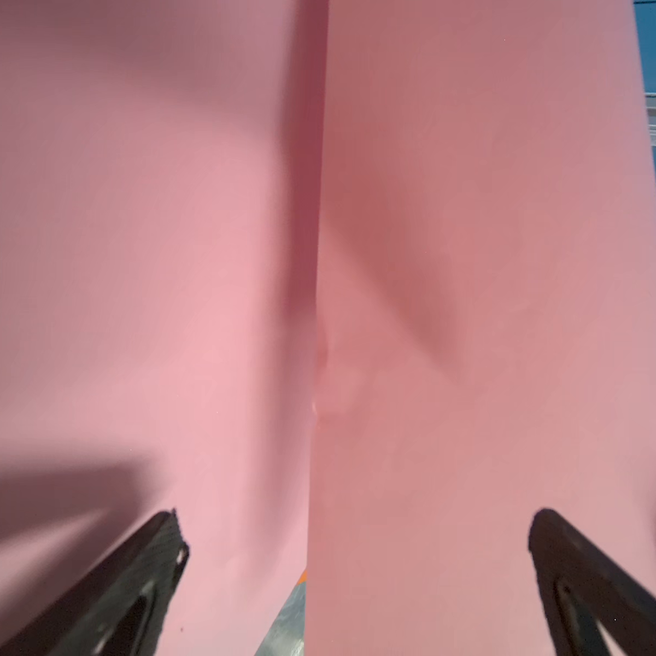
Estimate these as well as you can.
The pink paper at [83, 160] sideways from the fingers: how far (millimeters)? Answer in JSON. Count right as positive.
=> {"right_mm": -50}
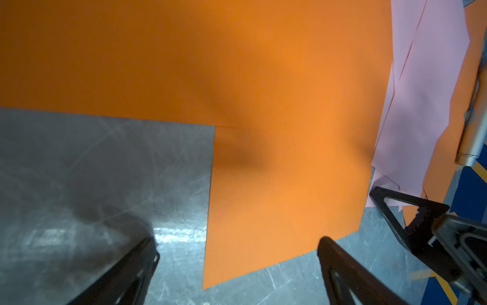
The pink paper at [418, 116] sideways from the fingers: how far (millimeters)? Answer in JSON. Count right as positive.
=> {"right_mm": 275}
